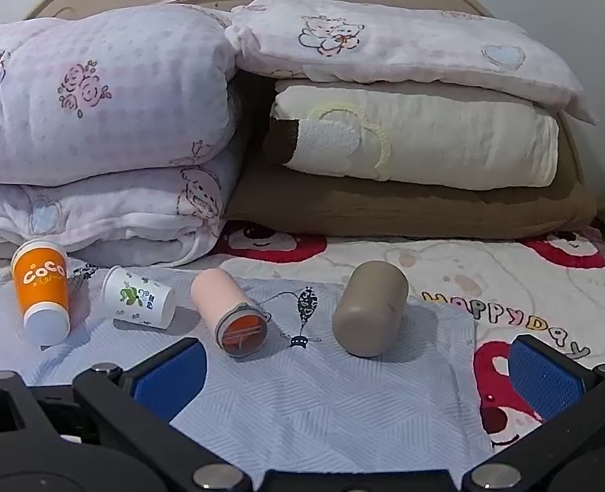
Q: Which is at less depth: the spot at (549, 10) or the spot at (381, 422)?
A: The spot at (381, 422).
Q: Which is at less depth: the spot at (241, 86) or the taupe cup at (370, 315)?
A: The taupe cup at (370, 315).
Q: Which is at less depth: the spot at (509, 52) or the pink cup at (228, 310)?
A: The pink cup at (228, 310).
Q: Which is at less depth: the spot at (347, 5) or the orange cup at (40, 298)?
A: The orange cup at (40, 298).
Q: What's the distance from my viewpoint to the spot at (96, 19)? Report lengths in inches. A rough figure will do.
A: 26 in.
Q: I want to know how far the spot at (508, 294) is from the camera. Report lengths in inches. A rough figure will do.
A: 26 in.
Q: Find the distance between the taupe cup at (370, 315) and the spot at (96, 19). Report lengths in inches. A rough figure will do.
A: 24 in.
